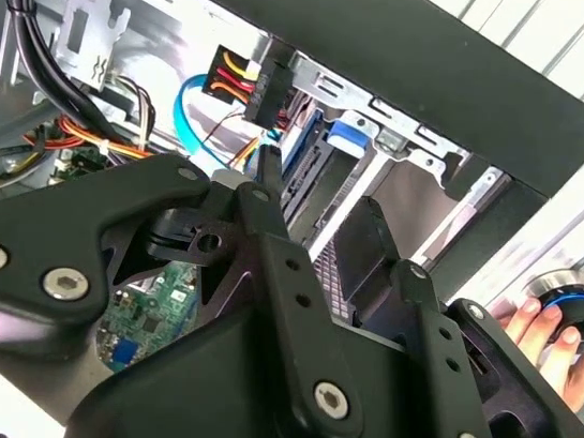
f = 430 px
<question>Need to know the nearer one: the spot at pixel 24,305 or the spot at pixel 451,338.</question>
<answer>The spot at pixel 24,305.</answer>
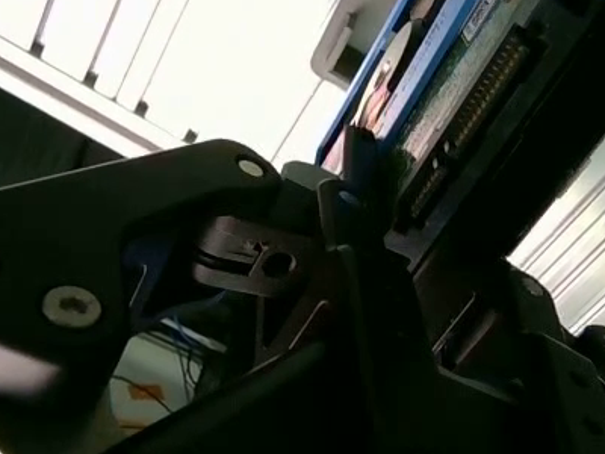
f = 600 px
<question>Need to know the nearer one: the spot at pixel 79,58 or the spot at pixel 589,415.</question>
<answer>The spot at pixel 589,415.</answer>
